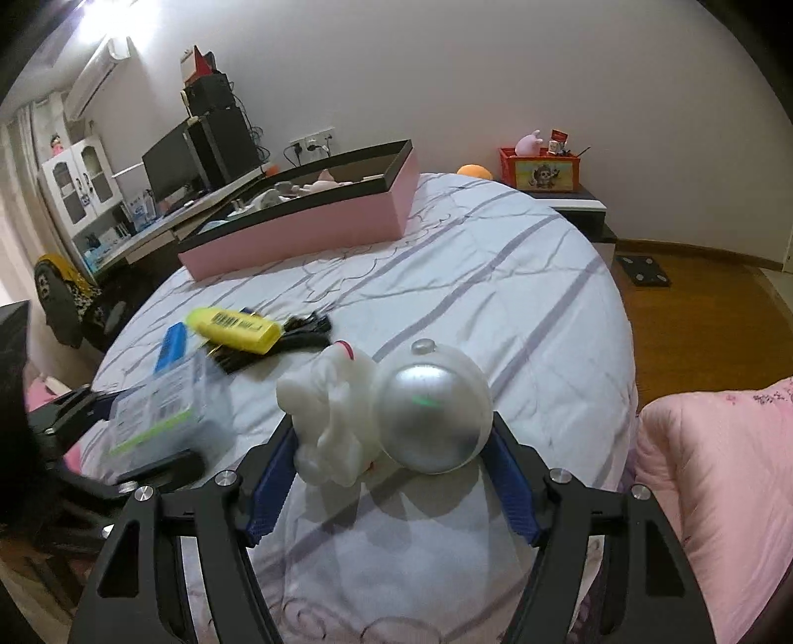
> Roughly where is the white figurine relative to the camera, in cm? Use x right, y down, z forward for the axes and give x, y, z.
(-1.8, 2.8, 9.3)
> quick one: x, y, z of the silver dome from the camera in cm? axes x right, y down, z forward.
(1.3, 2.3, 9.0)
